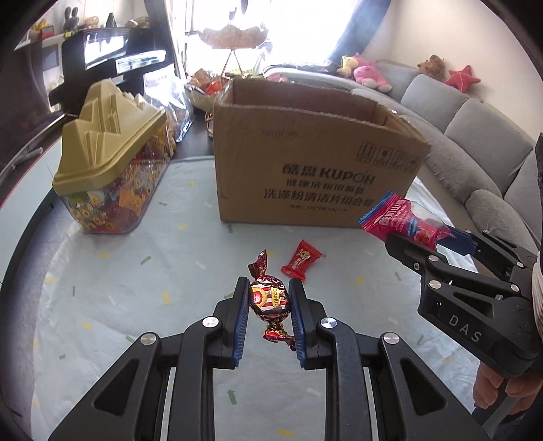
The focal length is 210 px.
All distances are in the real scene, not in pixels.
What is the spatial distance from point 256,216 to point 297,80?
1755 millimetres

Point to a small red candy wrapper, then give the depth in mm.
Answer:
[300,260], 218 mm

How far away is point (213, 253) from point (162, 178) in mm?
184

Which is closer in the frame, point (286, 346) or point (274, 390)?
point (274, 390)

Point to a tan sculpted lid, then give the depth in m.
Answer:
[109,163], 0.170 m

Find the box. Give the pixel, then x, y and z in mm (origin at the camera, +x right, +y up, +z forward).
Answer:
(312, 163), at (42, 65, 192)

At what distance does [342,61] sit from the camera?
173.6 cm

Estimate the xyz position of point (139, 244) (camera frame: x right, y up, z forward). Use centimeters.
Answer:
(-16.2, -1.7, 22.6)

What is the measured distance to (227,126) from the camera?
0.16m

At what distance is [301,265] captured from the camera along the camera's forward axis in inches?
8.58

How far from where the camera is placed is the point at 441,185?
73.7 centimetres

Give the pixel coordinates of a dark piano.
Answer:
(112, 58)

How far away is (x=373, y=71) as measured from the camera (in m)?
1.56

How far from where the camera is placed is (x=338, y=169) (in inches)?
7.77

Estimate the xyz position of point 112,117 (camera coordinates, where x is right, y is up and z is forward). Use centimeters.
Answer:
(-19.6, 14.3, 17.7)

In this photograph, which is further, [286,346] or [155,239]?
[155,239]

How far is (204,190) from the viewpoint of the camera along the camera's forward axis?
30.1 centimetres

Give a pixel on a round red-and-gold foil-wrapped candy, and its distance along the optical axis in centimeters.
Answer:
(269, 299), 10.7 centimeters

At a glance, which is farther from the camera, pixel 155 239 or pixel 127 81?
pixel 127 81

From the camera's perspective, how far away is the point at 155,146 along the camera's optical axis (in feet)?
0.91

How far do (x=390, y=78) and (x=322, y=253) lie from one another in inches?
98.33

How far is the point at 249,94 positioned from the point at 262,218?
18.3 cm
